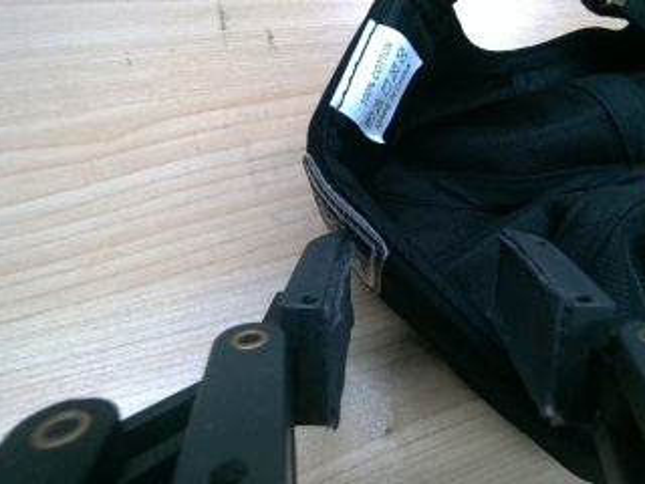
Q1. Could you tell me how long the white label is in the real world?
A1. 26 millimetres

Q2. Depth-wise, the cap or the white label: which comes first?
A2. the white label

